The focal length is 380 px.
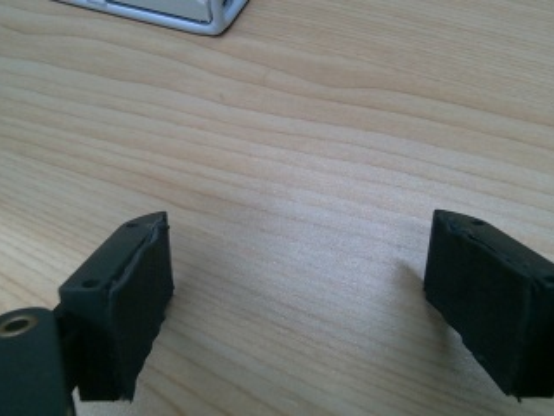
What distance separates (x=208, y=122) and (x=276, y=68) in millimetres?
39

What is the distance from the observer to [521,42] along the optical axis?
0.168 meters

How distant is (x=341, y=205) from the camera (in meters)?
0.124

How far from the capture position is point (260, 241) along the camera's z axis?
0.117 m

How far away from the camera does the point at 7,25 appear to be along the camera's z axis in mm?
162

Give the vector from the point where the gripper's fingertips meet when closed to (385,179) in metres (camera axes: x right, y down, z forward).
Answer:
(0.031, -0.016, 0.017)

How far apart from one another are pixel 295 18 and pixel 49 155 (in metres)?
0.119

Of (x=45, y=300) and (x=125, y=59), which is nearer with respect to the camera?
(x=45, y=300)

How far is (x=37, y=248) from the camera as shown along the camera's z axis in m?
0.113

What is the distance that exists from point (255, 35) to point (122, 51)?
0.057 m

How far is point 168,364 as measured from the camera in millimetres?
98

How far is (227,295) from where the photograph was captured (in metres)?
0.108

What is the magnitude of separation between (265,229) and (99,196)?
5.6cm

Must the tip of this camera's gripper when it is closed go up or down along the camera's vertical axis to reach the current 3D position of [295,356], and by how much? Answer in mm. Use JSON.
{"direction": "down", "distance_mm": 33}

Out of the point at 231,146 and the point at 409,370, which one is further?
the point at 231,146

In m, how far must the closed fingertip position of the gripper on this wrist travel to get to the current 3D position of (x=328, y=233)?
0.012

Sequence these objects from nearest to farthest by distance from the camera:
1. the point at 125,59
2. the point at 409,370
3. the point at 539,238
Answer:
the point at 409,370 → the point at 539,238 → the point at 125,59

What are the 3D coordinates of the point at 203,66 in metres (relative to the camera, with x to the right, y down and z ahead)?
(-0.030, -0.058, 0.154)

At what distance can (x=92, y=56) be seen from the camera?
154 mm

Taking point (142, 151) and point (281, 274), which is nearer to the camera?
point (281, 274)

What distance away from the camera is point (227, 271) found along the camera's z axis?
0.111 metres

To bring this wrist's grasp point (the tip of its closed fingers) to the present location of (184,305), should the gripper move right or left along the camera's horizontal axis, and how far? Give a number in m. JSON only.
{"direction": "left", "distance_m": 0.032}

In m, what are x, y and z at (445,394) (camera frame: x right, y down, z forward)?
(0.043, 0.048, 0.097)

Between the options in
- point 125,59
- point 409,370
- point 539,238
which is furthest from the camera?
point 125,59

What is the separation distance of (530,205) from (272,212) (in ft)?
0.280

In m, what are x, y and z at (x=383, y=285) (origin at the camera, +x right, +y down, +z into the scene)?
(0.031, 0.023, 0.111)
